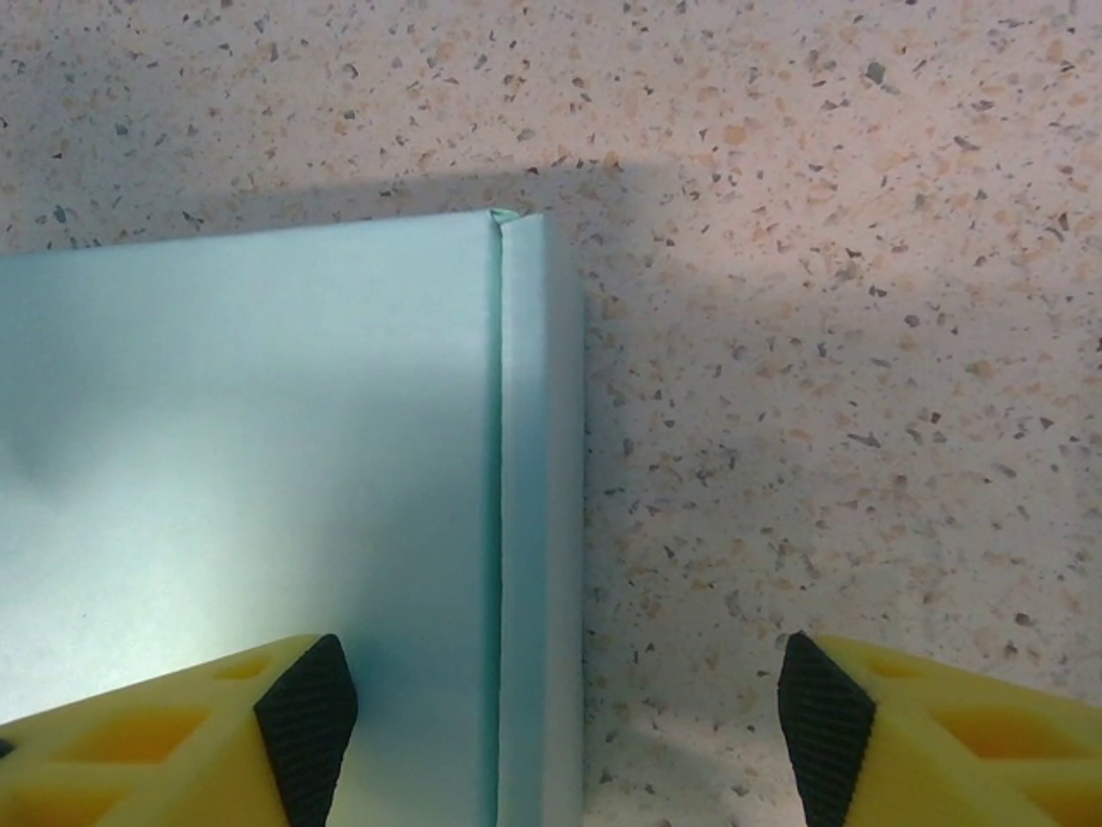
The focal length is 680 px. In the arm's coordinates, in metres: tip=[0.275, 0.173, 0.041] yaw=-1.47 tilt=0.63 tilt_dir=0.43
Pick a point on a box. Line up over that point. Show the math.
Box: pixel (272, 435)
Going straight down, the gripper lands at: (564, 670)
Offset right in the picture ≈ -0.043 m
Offset up in the picture ≈ 0.033 m
Picture right, in the arm's axes = (cos(yaw), sin(yaw)) = (cos(-1.47), sin(-1.47)) = (0.101, -0.995)
Picture up, in the arm's axes = (-sin(yaw), cos(yaw)) = (0.995, 0.101)
Move = offset right * picture right + offset up * picture up = -0.043 * (0.101, -0.995) + 0.033 * (0.995, 0.101) = (0.028, 0.046) m
Goal = tip + move = (0.275, 0.173) + (0.028, 0.046) = (0.303, 0.219) m
Length of the move = sqrt(0.028^2 + 0.046^2) = 0.054 m
Lined up before moving (within 0.02 m)? 0.054 >= 0.02, so no
